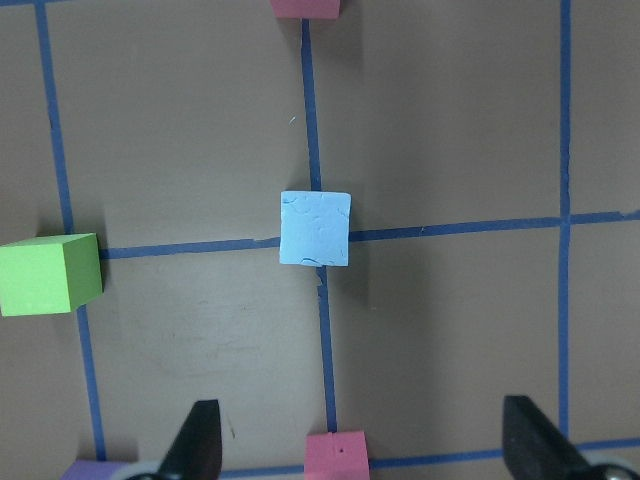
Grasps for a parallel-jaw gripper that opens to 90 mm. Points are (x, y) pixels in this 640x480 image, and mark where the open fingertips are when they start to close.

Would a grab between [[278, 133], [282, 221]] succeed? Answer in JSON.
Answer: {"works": false, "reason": "finger_hits_object"}

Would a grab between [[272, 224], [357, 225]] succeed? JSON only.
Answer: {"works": true}

